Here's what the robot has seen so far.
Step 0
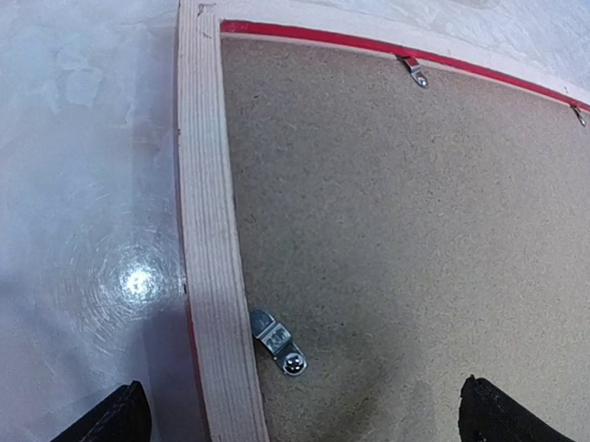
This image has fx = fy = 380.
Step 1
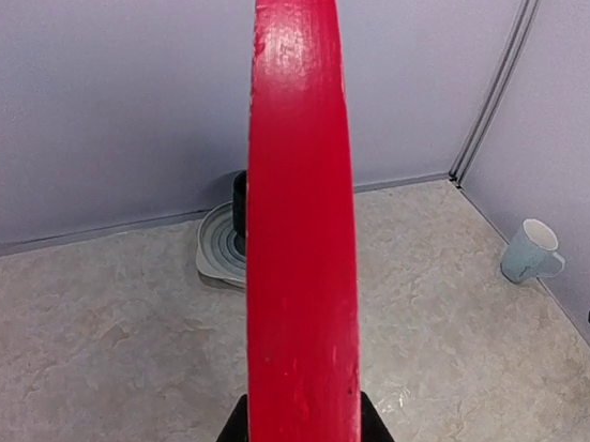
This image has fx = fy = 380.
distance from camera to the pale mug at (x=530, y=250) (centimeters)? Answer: 59.0
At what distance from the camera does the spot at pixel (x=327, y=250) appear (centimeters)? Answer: 7.2
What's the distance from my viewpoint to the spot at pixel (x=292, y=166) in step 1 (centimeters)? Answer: 7.7
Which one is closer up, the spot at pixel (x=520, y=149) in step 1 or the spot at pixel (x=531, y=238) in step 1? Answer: spot at pixel (x=531, y=238) in step 1
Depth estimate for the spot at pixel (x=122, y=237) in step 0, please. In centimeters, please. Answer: 11.0
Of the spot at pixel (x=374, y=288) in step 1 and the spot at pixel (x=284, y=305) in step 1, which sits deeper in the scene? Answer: spot at pixel (x=374, y=288) in step 1
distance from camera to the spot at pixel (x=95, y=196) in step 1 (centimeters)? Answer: 56.4
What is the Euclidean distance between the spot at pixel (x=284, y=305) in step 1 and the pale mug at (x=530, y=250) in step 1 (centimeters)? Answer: 67.3
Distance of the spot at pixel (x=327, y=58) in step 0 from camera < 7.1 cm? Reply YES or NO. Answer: NO
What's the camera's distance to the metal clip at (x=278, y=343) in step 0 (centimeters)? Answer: 10.6
